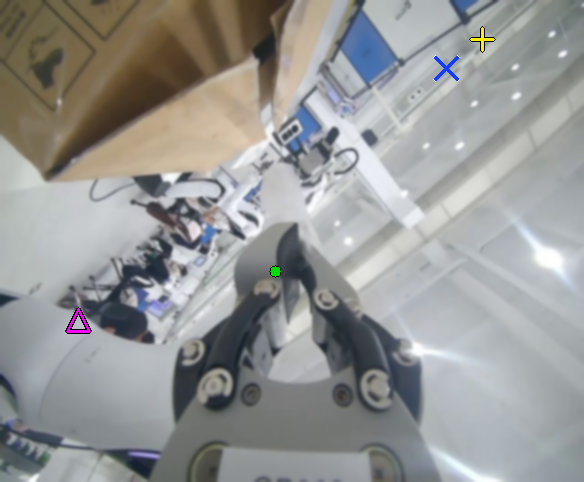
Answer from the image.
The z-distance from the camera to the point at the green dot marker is 10 cm.
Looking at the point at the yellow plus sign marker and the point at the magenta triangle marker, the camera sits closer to the point at the magenta triangle marker.
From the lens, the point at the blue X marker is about 457 cm away.
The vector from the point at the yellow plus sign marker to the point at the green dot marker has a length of 692 cm.
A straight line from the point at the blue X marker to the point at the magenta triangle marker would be 693 cm long.
